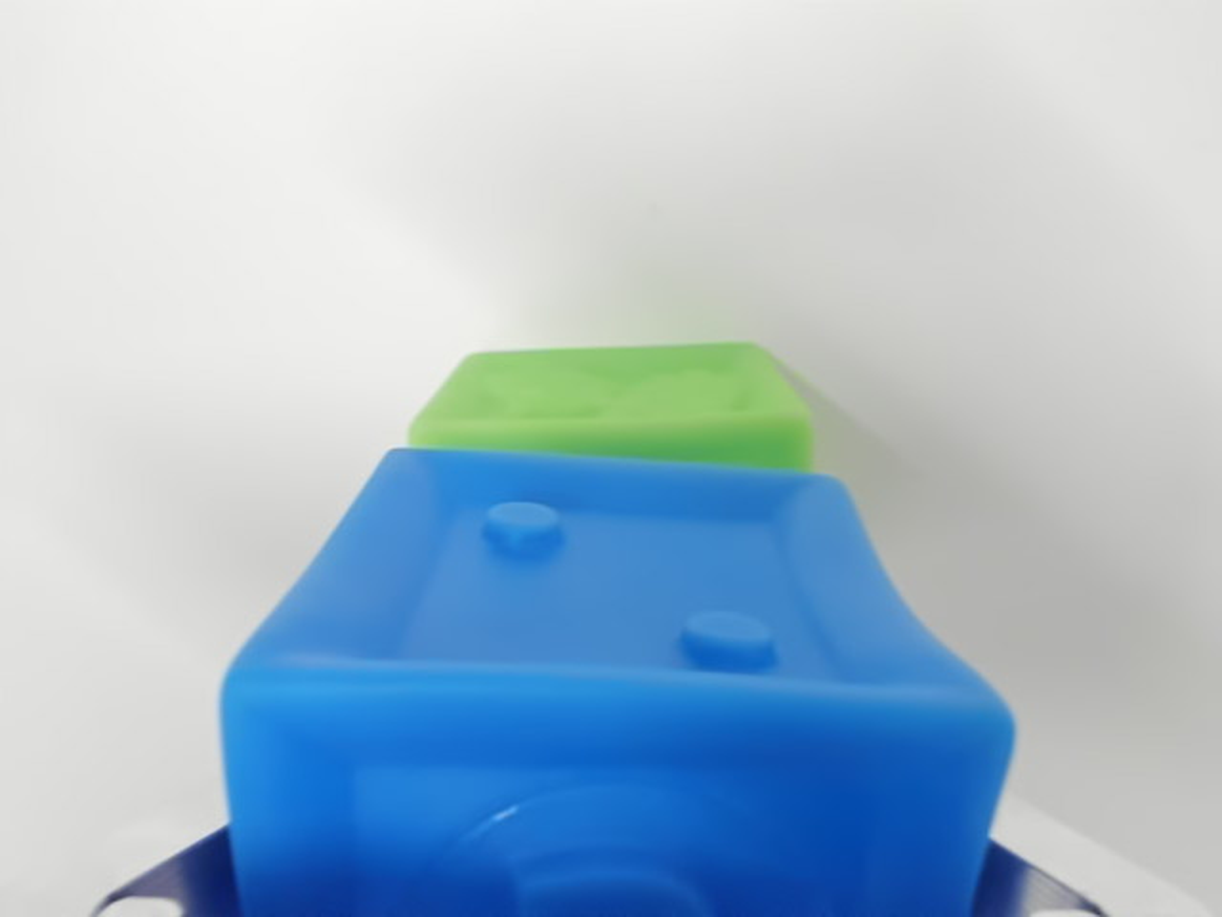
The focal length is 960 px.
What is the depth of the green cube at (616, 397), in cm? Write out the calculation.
Physical span: about 5.6 cm
Opposite edges: (443, 387), (807, 409)
Span in pixels = sqrt((807 - 443)^2 + (409 - 387)^2) = 365 px
Distance = focal length * physical span / span in pixels = 960 * 5.6 / 365 = 14.7 cm
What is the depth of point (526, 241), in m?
0.172
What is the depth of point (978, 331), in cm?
17.6
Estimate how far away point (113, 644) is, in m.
0.193
